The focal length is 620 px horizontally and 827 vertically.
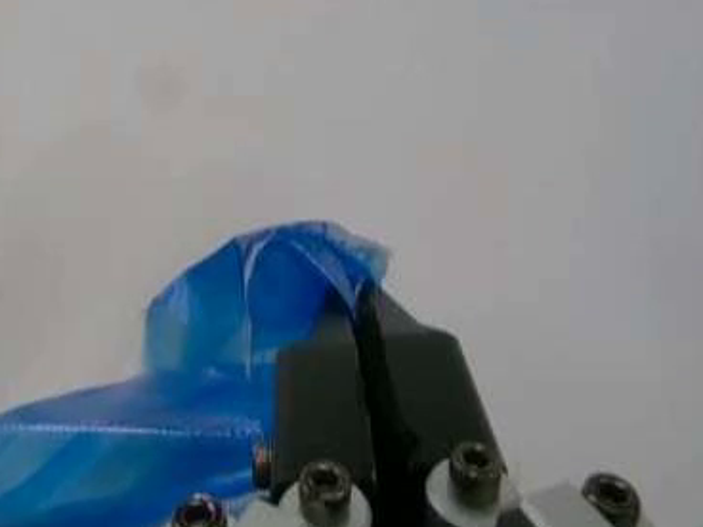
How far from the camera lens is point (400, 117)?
0.579 m

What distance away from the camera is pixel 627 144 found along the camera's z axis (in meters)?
0.518

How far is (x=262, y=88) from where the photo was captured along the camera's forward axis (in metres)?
0.631

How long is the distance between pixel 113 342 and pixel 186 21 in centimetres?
28.5

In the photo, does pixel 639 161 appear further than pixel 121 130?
No

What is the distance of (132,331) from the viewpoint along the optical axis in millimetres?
575

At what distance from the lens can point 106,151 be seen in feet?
2.166

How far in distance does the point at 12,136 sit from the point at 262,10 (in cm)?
32.3

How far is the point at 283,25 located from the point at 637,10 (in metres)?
0.324

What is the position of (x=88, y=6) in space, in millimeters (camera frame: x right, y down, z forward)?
(-322, -235, 739)

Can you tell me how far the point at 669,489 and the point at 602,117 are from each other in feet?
0.740

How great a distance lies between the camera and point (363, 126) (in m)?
0.586

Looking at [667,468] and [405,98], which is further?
[405,98]

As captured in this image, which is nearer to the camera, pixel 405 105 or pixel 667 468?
pixel 667 468

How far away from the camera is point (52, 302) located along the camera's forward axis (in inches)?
24.14

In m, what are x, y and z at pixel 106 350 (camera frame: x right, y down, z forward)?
(-0.240, 0.064, 0.578)

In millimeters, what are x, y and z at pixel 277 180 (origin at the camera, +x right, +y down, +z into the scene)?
(-72, -58, 591)

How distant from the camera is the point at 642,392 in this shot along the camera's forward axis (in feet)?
1.494

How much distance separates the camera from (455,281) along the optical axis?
51.6 cm

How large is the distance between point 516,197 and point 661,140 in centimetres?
11.2

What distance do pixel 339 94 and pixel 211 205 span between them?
14.8cm
